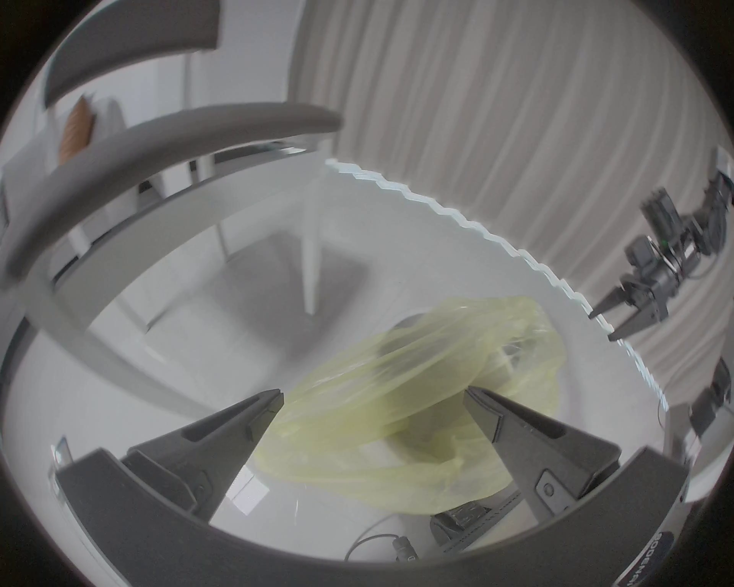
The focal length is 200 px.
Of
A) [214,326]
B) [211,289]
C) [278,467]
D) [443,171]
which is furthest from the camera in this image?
[443,171]

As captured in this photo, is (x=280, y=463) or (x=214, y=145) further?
(x=280, y=463)

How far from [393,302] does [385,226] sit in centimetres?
45.3

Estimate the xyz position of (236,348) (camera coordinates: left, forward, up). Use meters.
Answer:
(0.314, 0.410, -0.131)

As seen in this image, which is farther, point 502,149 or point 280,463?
point 502,149

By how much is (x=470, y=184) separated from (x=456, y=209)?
0.650 ft

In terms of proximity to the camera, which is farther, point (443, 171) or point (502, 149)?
point (443, 171)

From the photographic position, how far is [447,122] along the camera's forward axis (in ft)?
2.96

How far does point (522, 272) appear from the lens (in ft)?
3.14

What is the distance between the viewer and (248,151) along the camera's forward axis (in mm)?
1357

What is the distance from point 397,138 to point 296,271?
1.16 m

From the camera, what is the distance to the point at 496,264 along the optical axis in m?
0.92

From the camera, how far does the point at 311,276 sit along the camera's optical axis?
412 millimetres

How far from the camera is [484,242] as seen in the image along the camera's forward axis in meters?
1.07

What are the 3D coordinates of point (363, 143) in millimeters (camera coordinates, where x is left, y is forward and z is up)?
(31, 1233, 1102)

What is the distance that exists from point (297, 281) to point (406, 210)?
31.88 inches

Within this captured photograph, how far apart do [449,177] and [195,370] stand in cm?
150.2

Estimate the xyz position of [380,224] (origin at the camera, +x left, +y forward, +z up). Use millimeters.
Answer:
(-61, 906, 325)

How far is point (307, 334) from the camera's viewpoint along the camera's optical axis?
1.566 ft

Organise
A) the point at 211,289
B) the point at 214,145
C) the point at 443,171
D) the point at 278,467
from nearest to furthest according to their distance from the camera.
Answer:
the point at 214,145 < the point at 278,467 < the point at 211,289 < the point at 443,171

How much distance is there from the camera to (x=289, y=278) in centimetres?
58.4

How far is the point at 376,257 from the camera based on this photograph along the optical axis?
2.401 feet

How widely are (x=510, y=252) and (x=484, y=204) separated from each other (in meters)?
0.35
